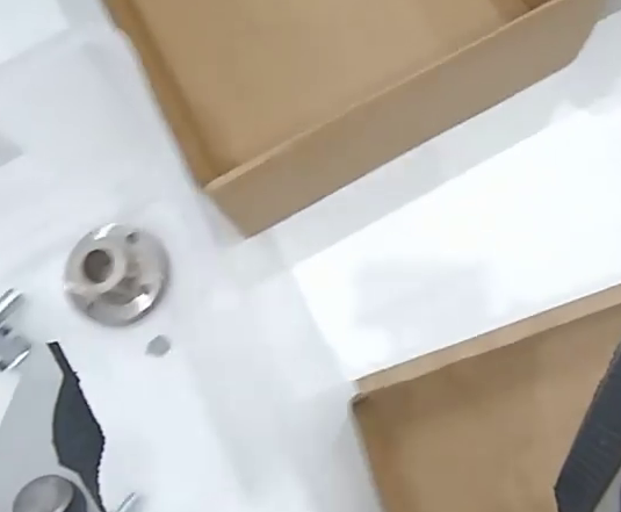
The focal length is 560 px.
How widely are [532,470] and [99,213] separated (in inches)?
10.63

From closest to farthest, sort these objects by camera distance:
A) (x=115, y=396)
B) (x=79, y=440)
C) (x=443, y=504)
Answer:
(x=79, y=440) → (x=443, y=504) → (x=115, y=396)

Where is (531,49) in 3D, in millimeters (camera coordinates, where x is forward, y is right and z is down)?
(263, 106, -99)

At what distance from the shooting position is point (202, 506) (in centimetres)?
28.6

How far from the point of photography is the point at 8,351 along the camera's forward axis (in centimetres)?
31.3

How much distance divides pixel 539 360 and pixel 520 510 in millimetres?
73

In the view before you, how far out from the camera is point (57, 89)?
0.35 m

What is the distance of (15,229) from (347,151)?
0.20 meters

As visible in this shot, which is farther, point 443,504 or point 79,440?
point 443,504

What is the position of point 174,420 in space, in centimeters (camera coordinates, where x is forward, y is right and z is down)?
(29.8, -7.1, 8.8)

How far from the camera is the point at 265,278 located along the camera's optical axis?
0.31 m

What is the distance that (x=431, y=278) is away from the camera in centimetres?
29.0

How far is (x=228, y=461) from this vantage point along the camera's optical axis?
289mm

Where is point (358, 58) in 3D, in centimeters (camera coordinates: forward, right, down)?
(32.4, 2.7, -11.1)

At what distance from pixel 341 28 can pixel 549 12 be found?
0.416 feet

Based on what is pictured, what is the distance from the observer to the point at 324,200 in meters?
0.31

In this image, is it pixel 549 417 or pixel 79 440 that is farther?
pixel 549 417

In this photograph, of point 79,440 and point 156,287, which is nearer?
point 79,440

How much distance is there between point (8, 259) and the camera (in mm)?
335

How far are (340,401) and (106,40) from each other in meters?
0.26

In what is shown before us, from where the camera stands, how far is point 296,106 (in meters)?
0.33

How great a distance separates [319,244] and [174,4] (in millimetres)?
177

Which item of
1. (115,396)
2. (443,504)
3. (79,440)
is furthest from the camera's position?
(115,396)
